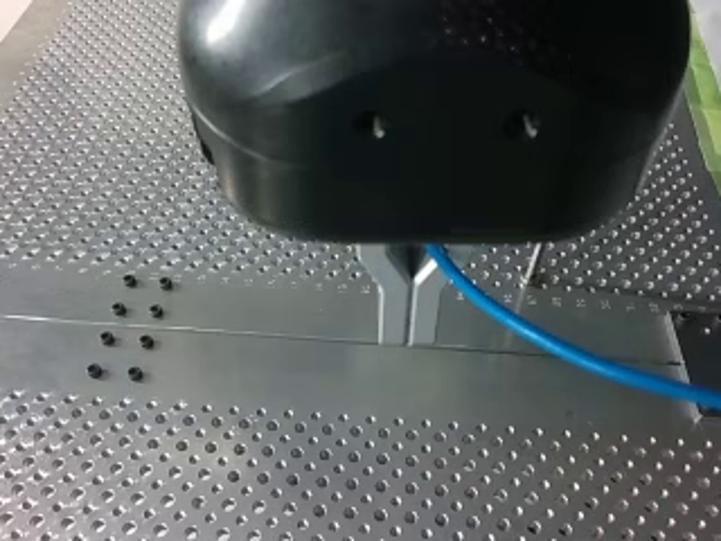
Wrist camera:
how far is point <701, 415> from point <591, 323> in real life
Report lengths in cm. Answer in a sentence.
They're about 10.5 cm apart.

how far is point <706, 436> from point <341, 287> in real life
Report lengths in cm. Answer in a sentence.
They're about 29.7 cm apart.

how far is point <125, 375> from point <602, 469> in real life
Report lengths in cm. Answer in a sentence.
They're about 35.1 cm apart.

What is the depth value of point <341, 287>, in cm? Answer in a sentence.
It's 57.7 cm away.

What's the range from the camera to point <701, 415>, in cm? Tell me briefly.
Somewhere near 50.1 cm.

In this image, is point <122, 147> over 40 cm away from the camera?
yes

how far away is point <706, 436> from the camera in this shot
Report lengths in cm. Answer in a sentence.
Point <706, 436> sits about 49.0 cm away.

